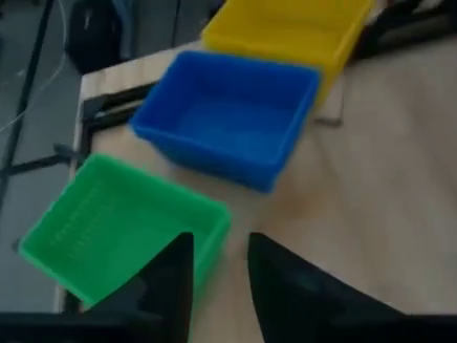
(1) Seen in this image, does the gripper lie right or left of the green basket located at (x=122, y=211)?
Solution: right
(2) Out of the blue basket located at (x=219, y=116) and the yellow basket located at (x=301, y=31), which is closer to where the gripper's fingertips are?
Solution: blue basket
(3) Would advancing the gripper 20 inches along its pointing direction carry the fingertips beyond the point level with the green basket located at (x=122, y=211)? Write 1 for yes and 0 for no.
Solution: 1
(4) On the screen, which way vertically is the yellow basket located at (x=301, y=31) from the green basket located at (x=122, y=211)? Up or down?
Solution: up
